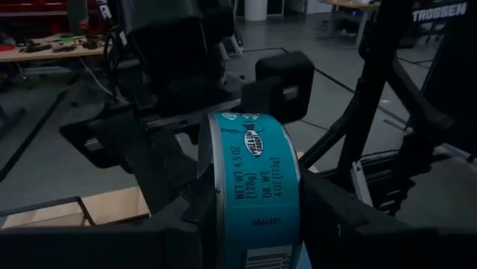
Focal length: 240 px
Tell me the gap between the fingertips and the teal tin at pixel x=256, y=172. The teal tin at pixel x=256, y=172 is 23 mm away.
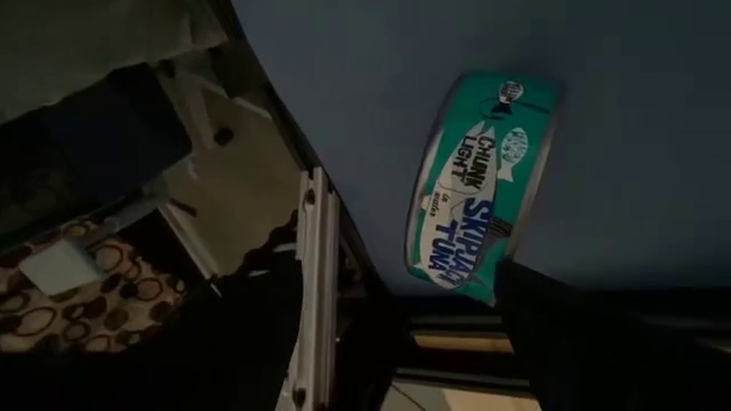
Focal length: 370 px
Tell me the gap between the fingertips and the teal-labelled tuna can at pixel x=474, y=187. The teal-labelled tuna can at pixel x=474, y=187 is 36 mm away.
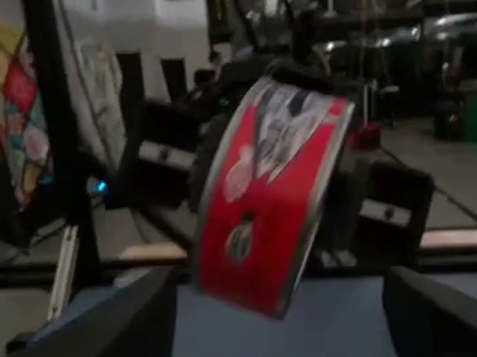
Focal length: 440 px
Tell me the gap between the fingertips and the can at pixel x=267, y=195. The can at pixel x=267, y=195 is 25 mm away.
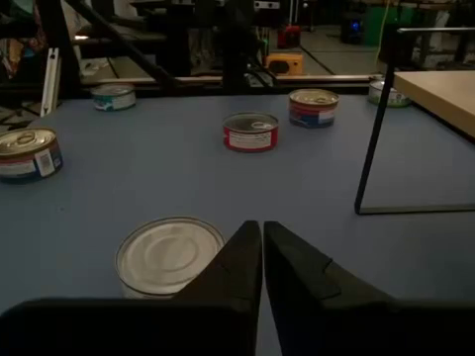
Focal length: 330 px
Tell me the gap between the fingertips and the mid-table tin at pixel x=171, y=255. The mid-table tin at pixel x=171, y=255 is 152 mm away.
